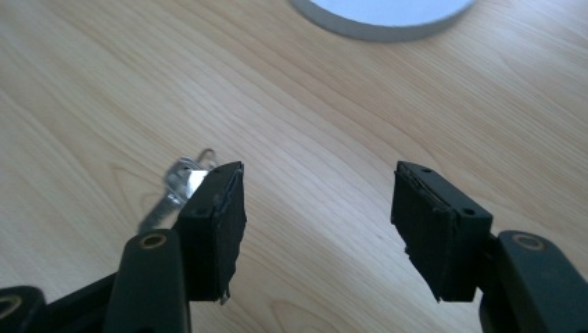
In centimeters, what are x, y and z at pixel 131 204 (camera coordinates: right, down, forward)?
(-9.8, 2.3, 18.2)

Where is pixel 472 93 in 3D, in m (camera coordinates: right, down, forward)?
(0.123, -0.050, 0.207)

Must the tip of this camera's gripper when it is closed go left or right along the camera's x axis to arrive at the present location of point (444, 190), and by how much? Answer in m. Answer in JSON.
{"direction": "right", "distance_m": 0.031}

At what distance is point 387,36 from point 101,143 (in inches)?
8.22

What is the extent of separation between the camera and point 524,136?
0.644 feet

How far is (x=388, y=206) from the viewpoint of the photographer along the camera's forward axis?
0.182 m

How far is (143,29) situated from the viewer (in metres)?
0.225

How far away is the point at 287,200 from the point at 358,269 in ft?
0.186

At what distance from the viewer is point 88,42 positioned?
0.728 feet

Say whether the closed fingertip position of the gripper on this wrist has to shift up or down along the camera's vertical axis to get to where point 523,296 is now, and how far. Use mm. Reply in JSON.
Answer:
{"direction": "down", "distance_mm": 16}

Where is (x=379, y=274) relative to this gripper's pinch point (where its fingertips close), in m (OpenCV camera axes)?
(0.039, 0.054, 0.057)

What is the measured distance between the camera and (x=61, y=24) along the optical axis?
227 mm

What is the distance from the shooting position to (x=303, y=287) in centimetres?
16.7

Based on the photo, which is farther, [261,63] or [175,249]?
[261,63]

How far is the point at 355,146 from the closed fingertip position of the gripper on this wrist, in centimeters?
8.9

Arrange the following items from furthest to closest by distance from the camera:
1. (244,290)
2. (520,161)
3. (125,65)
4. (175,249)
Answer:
(125,65) → (520,161) → (244,290) → (175,249)

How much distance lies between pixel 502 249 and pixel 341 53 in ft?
0.603

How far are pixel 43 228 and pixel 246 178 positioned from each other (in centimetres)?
12.3

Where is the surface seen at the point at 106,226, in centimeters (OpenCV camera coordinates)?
(-11.1, 3.6, 17.8)

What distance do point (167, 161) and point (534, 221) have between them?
227 millimetres

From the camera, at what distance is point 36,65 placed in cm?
21.5

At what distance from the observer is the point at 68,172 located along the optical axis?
7.43 inches

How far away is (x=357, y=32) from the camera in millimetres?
217

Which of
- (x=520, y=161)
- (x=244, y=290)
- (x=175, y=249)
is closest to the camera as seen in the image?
(x=175, y=249)

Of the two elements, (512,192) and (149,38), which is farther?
(149,38)

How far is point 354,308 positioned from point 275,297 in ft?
0.143

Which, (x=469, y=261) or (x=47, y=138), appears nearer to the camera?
(x=469, y=261)
